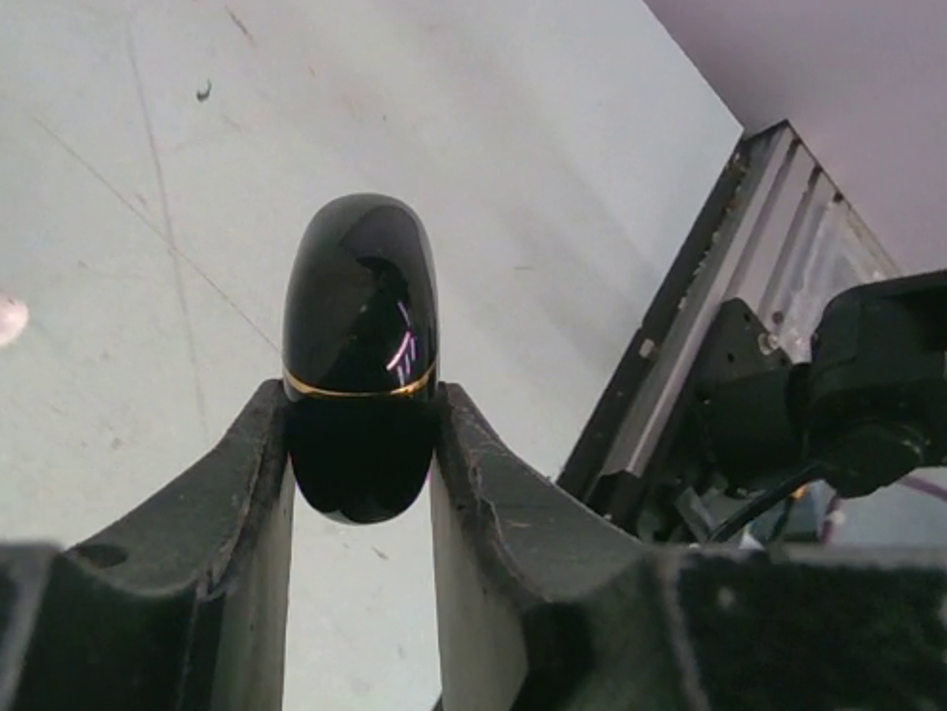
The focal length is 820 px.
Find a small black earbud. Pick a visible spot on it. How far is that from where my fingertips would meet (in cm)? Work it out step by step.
Where the fingertips would meet: at (369, 397), depth ≈ 14.9 cm
Small black earbud: at (362, 307), depth ≈ 11.3 cm
Forward = object depth - fingertip depth = 11.3 - 14.9 = -3.6 cm
Right of the fingertips ≈ 0.0 cm
Down from the fingertips ≈ -1.7 cm
Total distance = √(forward² + right² + down²) = √((-3.6)² + 0.0² + (-1.7)²) = 4.0 cm
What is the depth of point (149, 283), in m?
0.325
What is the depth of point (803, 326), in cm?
57.3
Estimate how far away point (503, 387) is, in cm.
41.0
